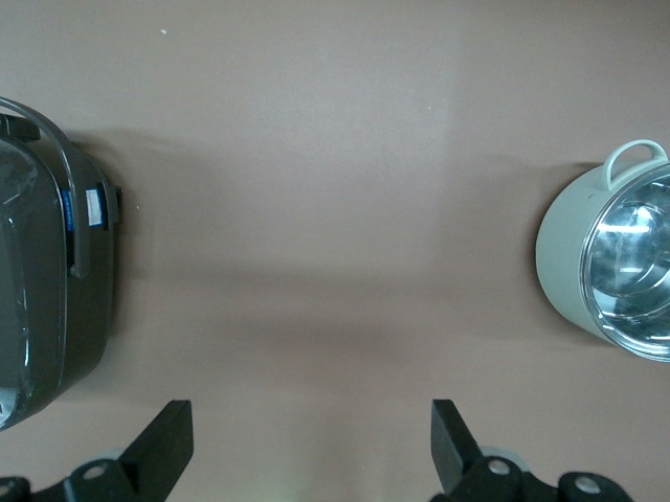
[request] the depth at the point at [89, 37]?
[reply] 0.550 meters
[request] Can you tell how far the pot at [613, 266] is from the camera?
[reply] 0.532 meters
[request] Q: distance between the point at [322, 93] and the pot at [613, 266]?
[reply] 0.455 meters
